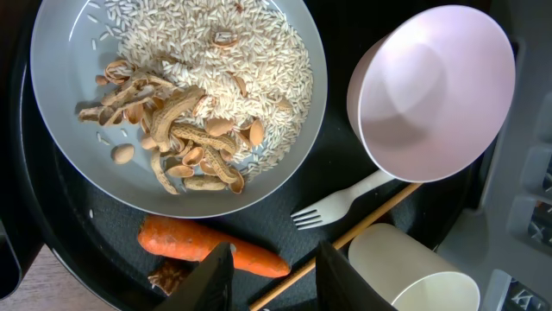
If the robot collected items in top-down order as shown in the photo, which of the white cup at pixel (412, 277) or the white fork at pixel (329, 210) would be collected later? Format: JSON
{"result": "the white cup"}
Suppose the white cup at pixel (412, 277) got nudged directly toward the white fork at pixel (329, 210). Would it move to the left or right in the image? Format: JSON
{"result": "left"}
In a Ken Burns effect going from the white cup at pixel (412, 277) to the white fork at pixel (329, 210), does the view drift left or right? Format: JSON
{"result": "left"}
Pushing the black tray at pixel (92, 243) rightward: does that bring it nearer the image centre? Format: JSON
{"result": "yes"}
